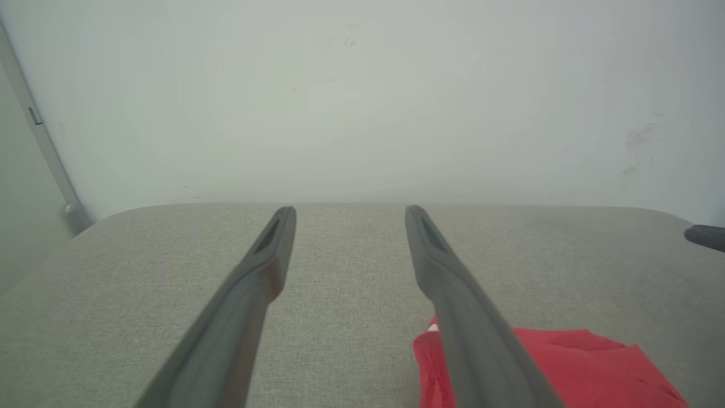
- Which is closer: the spot at pixel x=468, y=315, the spot at pixel x=508, y=308?
- The spot at pixel x=468, y=315.
- What is the distance between the spot at pixel x=607, y=281 and the spot at pixel x=600, y=316, measured point to point? (in inches)
- Approx. 2.8 in.
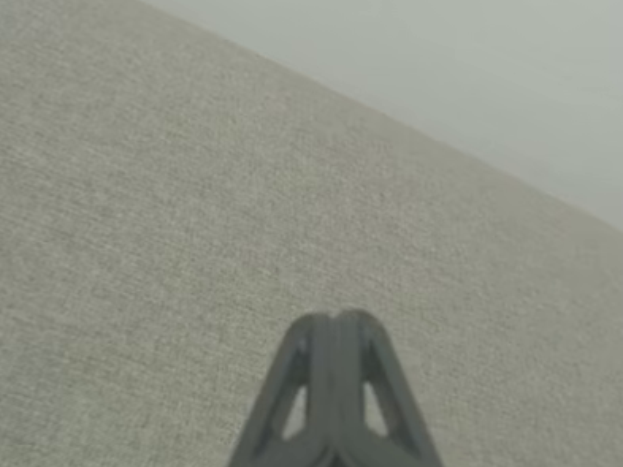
- Which is closer: the spot at pixel x=276, y=78, the spot at pixel x=451, y=257?
- The spot at pixel x=451, y=257.
- What is the distance between the spot at pixel x=451, y=257 and the spot at pixel x=197, y=167, measured point to point? (in inches)
- Approx. 4.8 in.
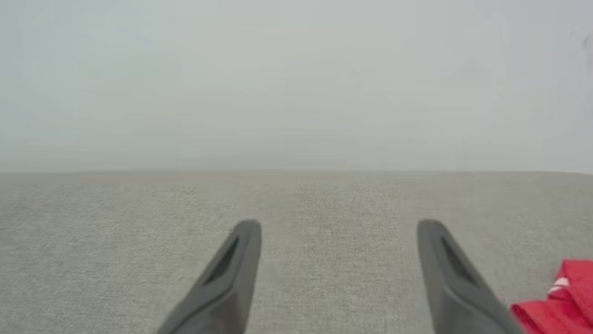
- Which is closer: the spot at pixel x=423, y=82, the spot at pixel x=156, y=244?
- The spot at pixel x=156, y=244.
- What is the distance between the spot at pixel x=156, y=244 and the spot at pixel x=376, y=184, measured point to point? (in inches)
- Approx. 8.9 in.
